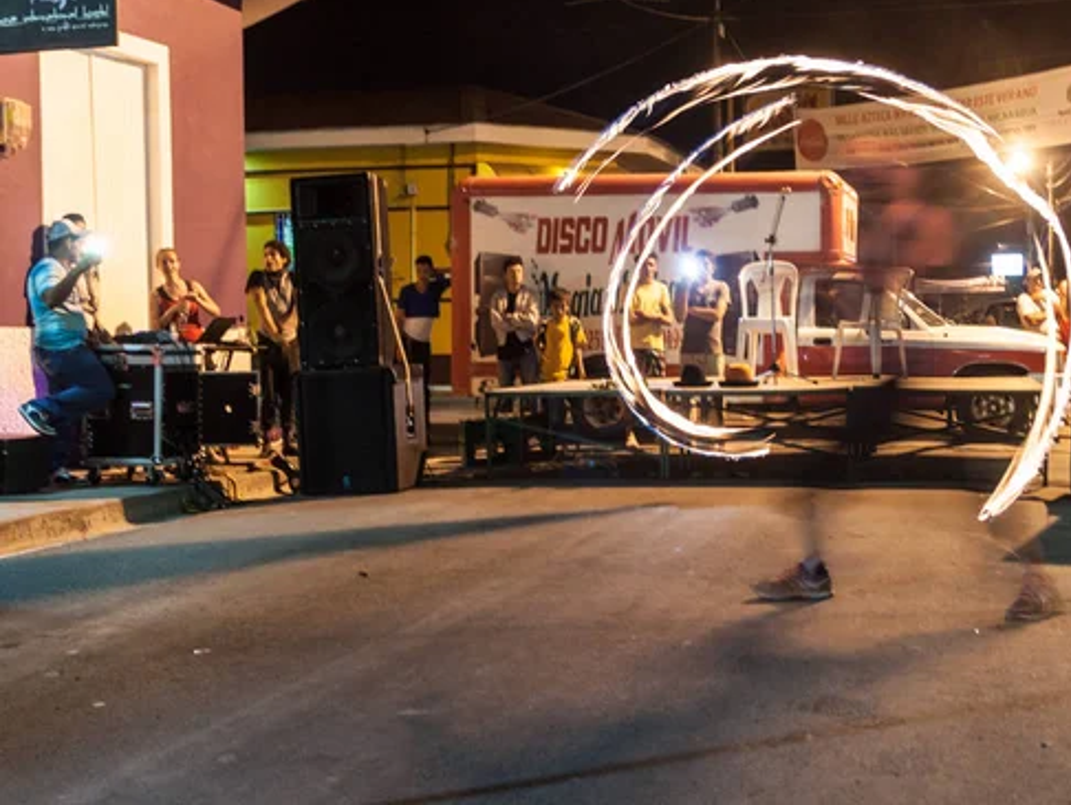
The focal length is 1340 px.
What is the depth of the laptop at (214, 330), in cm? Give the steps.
Edges: (197, 341), (236, 319)
Actual size ~ 38.5 cm
Size in pixels = sqrt((236 - 197)**2 + (341 - 319)**2) = 45 px
Distance from the camera = focal length * actual size / size in pixels = 1340 * 38.5 / 45 = 1146.4 cm
